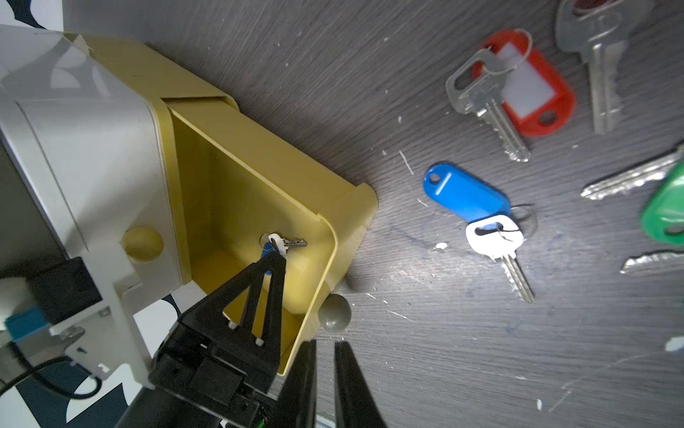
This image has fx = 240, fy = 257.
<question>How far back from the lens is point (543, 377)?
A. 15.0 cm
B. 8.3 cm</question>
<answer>A.</answer>
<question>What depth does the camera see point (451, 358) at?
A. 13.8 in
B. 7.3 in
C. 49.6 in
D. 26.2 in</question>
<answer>B.</answer>
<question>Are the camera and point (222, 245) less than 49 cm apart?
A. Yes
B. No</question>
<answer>A.</answer>
